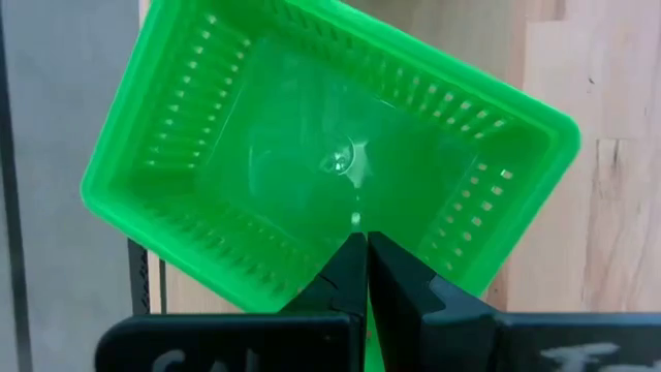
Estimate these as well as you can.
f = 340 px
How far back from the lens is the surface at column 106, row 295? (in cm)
Approximately 133.2 cm
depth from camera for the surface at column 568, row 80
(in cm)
Approximately 20.1 cm
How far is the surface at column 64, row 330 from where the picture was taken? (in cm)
Approximately 139.6 cm
